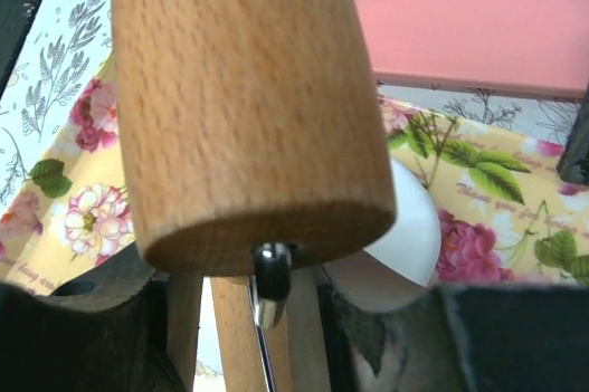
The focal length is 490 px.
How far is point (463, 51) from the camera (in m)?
0.249
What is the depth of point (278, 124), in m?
0.063
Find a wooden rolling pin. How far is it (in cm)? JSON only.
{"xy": [253, 144], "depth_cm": 6.1}
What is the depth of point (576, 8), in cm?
24.8
